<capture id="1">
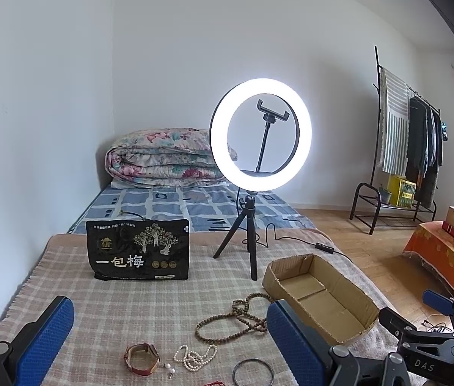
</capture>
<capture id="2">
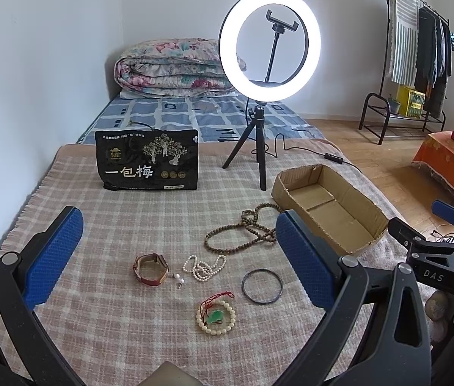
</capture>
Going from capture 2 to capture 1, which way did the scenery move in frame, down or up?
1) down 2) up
1)

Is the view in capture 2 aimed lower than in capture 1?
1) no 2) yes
2)

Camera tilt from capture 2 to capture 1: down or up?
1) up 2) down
1)

